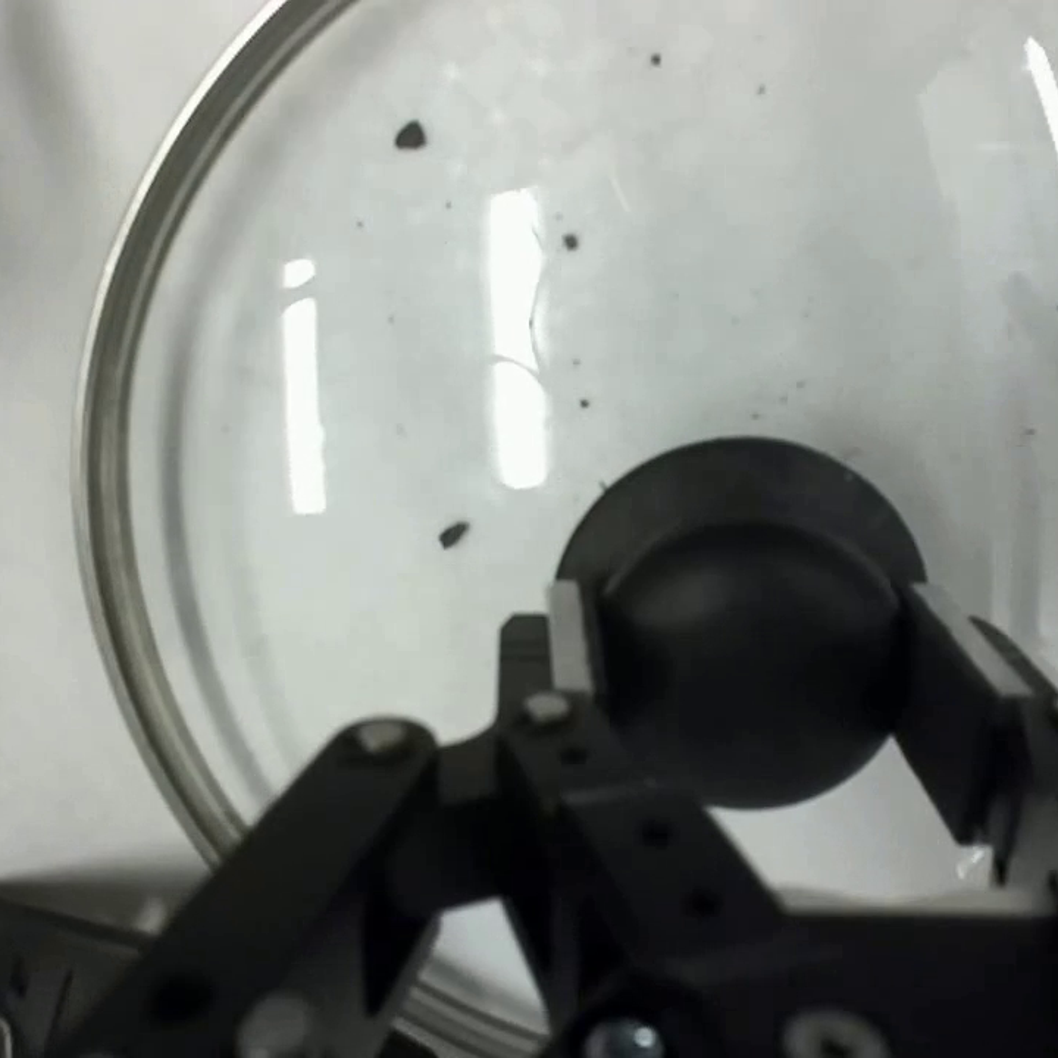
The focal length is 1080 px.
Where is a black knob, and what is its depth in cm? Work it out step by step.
Location: (760, 704)
Opposite edges: (704, 443), (809, 798)
Size in the image = √((809 − 704)² + (798 − 443)²) = 370 px
Physical size ≈ 5.7 cm
Distance from the camera = focal length × physical size / size in the image = 1080 × 5.7 / 370 = 16.6 cm
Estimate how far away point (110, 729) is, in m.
0.26
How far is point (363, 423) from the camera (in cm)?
22.4
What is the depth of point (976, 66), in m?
0.19
